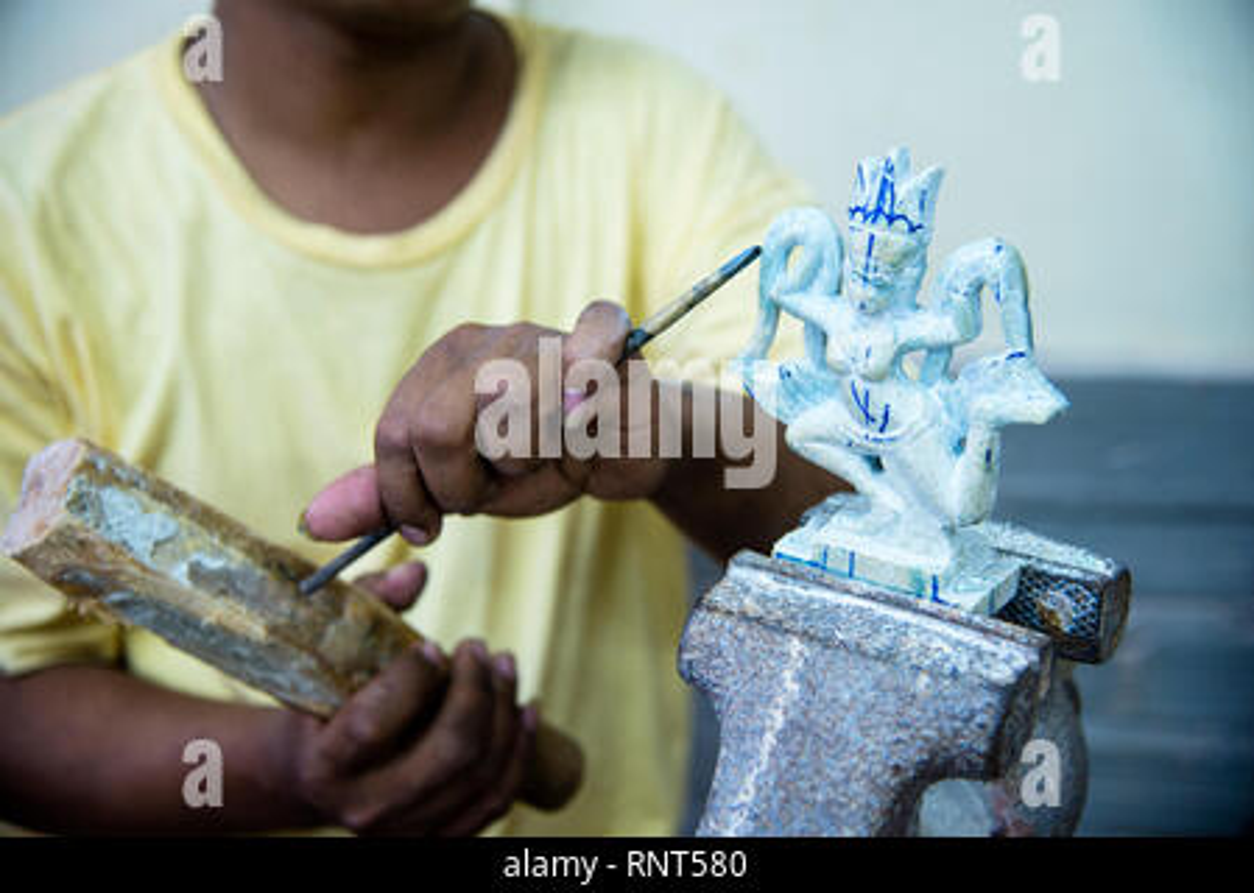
Query: Looking at this photo, what's the depth of the metal vise? [inches] Tell me briefly.
Result: Estimated at 28.6 in.
Query: Looking at this photo, what's the depth of the spot at (492, 266)? [inches] Tell me briefly.
Result: Estimated at 43.9 in.
Query: Looking at this photo, what's the depth of the white and blue statue at (895, 389)? [inches] Tell me briefly.
Result: Estimated at 31.0 in.
Query: Looking at this photo, what's the depth of the spot at (797, 283)? [inches] Tell me briefly.
Result: Estimated at 31.5 in.
